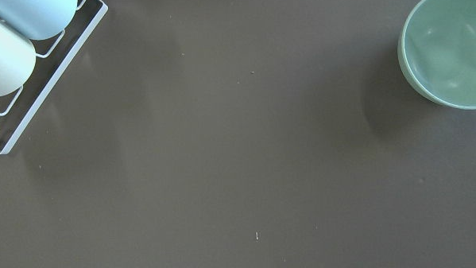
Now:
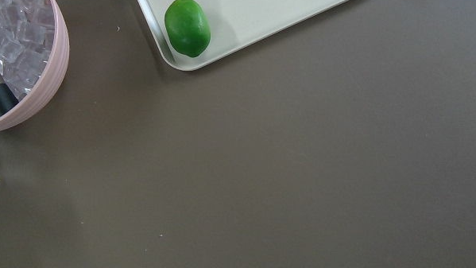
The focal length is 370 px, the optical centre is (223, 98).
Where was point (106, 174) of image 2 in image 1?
[208, 15]
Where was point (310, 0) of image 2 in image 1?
out of view
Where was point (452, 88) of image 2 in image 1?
out of view
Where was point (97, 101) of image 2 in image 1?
out of view
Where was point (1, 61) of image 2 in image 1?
out of view
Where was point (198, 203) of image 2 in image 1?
[289, 48]
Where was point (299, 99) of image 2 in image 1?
out of view
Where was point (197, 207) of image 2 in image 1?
[288, 52]
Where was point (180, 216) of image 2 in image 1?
[272, 58]
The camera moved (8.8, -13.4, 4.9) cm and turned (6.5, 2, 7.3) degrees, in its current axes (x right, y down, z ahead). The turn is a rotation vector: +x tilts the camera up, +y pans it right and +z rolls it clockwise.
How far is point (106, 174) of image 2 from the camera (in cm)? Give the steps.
In image 1: (208, 15)
Lens distortion: small
Corrected for the turn = (208, 15) rotated by (-6.5, -2, -7.3) degrees = (188, 61)
Disparity in y = 61 − 174 = -113 px
Pixels from centre = 61 − 98 = -37 px
Depth = (focal length × move down − pixels from centre × move ahead) ÷ disparity = (370 × (-13.4) − (-37) × 4.9) ÷ (-113) = (-4958 − (-181.3)) ÷ (-113) = -4776.7 ÷ (-113) = 42.3 cm
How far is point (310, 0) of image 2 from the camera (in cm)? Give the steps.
In image 1: out of view, so can't triangulate
Depth ≈ 45.9 cm
